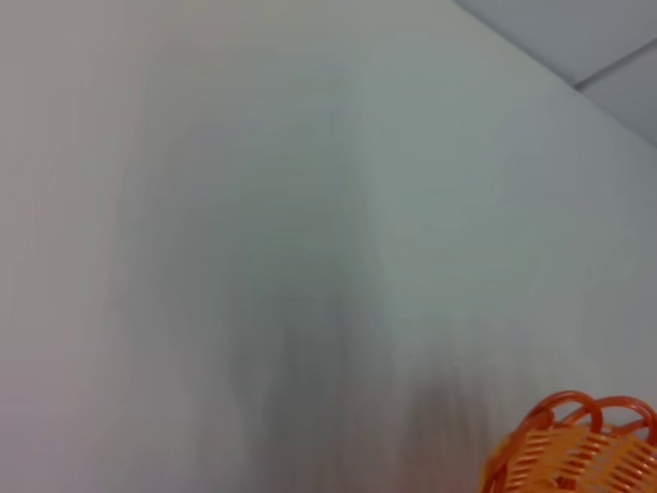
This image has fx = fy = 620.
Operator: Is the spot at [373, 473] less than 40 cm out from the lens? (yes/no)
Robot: yes
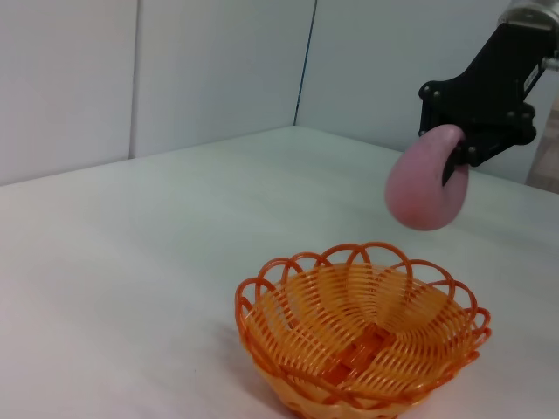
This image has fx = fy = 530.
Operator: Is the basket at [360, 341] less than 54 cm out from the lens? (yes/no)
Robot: yes
